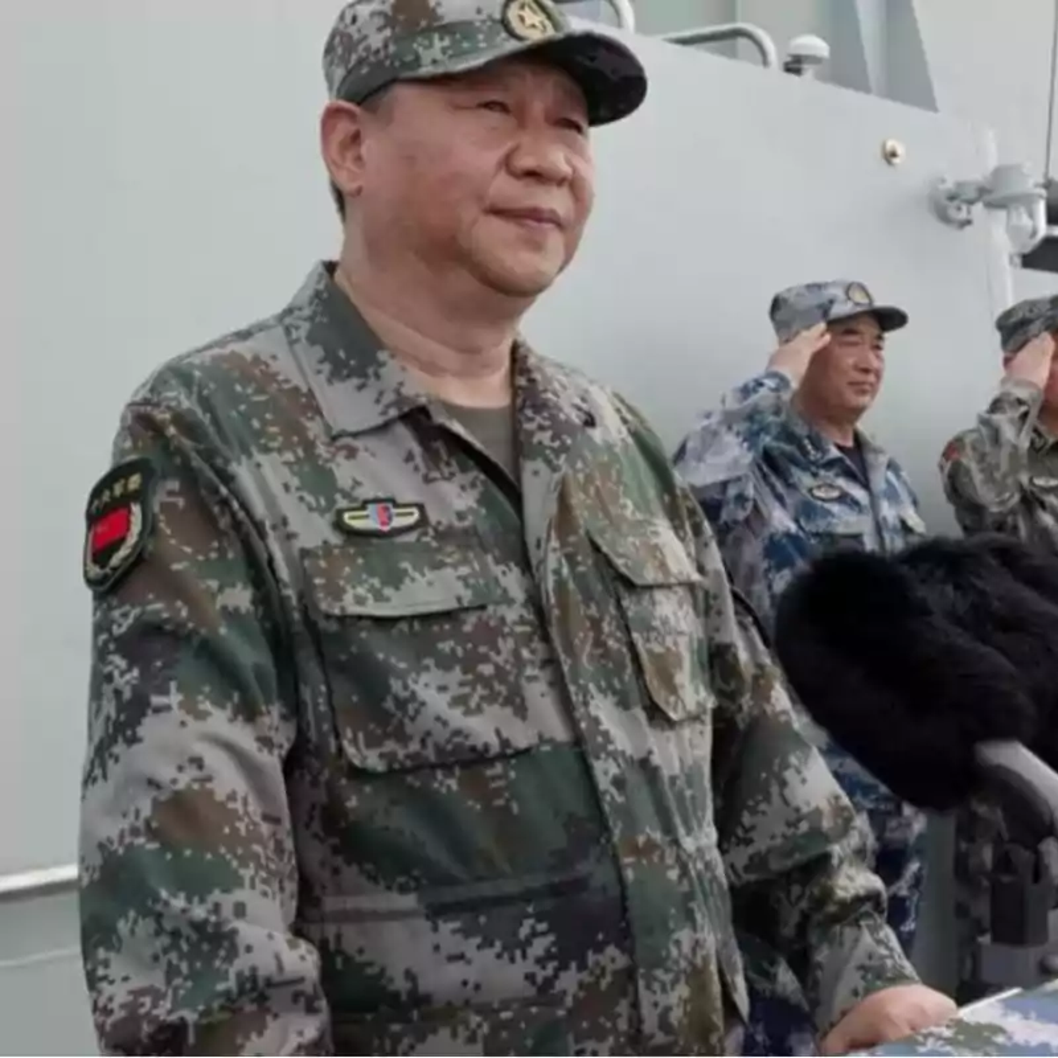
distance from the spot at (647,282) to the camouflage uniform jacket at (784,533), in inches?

19.6 inches

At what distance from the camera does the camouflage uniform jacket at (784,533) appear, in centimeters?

465.6 centimeters

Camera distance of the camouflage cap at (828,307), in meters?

4.688 meters

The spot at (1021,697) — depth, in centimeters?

282.5 centimeters

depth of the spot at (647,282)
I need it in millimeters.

4580 millimeters

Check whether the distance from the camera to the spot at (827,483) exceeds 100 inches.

yes

